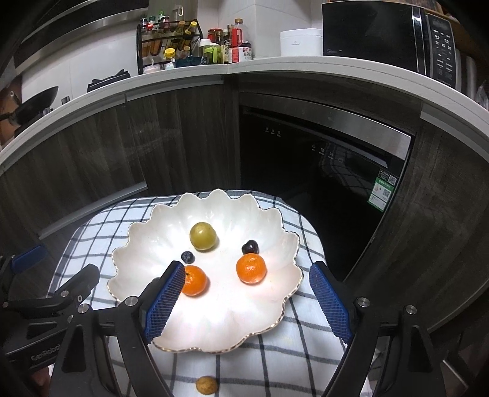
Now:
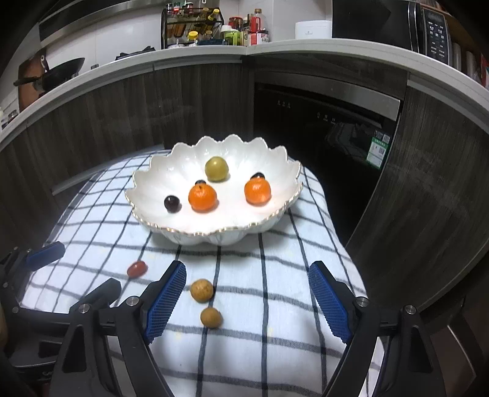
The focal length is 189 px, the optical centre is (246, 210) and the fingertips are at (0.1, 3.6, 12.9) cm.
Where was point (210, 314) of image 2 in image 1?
out of view
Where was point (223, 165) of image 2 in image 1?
[210, 234]
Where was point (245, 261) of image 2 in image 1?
[245, 352]
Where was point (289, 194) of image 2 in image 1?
[287, 277]
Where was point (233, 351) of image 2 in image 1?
out of view
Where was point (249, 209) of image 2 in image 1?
[243, 290]
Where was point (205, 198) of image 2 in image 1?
[195, 284]
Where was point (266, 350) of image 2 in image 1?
out of view
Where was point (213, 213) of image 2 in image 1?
[205, 297]
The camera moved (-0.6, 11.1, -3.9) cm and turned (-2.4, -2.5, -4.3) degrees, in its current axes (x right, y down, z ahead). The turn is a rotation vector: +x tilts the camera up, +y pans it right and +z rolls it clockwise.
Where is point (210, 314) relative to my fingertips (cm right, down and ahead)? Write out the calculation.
Match in image 1: out of view, so can't triangulate
Depth ≈ 16.9 cm
Right of the camera ≈ -3.7 cm
Down from the camera ≈ 10.6 cm
Offset = (right, down, depth) - fingertips = (-3.7, 10.6, 16.9) - (0.1, 3.6, 12.9) = (-3.8, 7.0, 4.0) cm
Between the fingers? no
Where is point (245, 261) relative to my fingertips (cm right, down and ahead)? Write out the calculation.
Match in image 1: (245, 352)
Lens distortion: too large to triangulate
Depth ≈ 24.1 cm
Right of the camera ≈ -0.2 cm
Down from the camera ≈ 6.7 cm
Offset = (right, down, depth) - fingertips = (-0.2, 6.7, 24.1) - (0.1, 3.6, 12.9) = (-0.3, 3.1, 11.2) cm
Between the fingers? no
